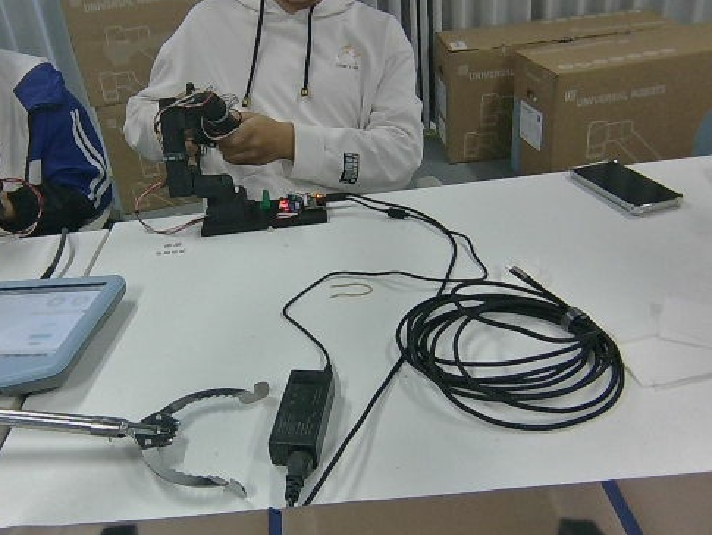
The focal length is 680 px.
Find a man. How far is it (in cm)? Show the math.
Location: (317, 63)
Endpoints: (151, 75), (412, 60)
Apparent size = sqrt((412 - 151)**2 + (75 - 60)**2) = 261 px
Actual size ~ 53.8 cm
Depth = focal length * actual size / apparent size = 680 * 53.8 / 261 = 140.2 cm
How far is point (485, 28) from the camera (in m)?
3.027
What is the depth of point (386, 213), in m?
1.053
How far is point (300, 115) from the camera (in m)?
1.319
